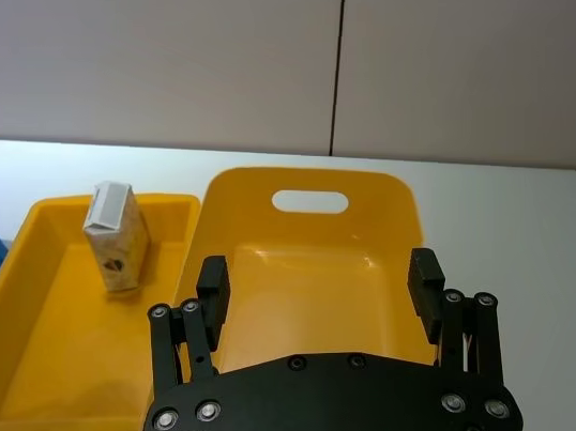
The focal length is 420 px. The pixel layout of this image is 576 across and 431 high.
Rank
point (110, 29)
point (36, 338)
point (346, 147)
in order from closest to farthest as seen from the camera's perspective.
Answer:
point (36, 338) → point (110, 29) → point (346, 147)

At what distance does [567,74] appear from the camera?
488mm

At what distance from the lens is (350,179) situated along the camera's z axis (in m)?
0.44

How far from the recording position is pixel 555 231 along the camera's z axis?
559mm

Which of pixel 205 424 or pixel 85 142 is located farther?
pixel 85 142

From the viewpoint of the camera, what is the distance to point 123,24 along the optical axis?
1.692 feet

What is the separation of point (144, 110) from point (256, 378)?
566 millimetres

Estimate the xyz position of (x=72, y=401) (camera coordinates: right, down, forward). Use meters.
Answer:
(-0.203, 0.176, 0.396)

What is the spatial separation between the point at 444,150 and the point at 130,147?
0.47 m

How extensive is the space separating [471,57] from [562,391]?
38.2 centimetres

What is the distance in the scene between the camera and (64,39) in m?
0.54

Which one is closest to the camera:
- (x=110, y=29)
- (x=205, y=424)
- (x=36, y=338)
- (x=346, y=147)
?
(x=205, y=424)

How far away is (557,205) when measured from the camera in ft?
1.92

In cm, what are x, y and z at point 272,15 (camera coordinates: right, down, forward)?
(-1.8, -23.0, 48.6)

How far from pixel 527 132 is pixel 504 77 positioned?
0.321ft

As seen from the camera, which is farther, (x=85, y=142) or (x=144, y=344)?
(x=85, y=142)

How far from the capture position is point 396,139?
59.9 cm

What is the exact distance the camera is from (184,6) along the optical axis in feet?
1.61

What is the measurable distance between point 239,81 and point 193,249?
27.4cm

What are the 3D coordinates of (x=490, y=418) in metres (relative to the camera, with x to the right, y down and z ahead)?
(0.051, 0.051, 0.101)

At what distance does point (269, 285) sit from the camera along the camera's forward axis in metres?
0.48

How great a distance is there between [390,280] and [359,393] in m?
0.37
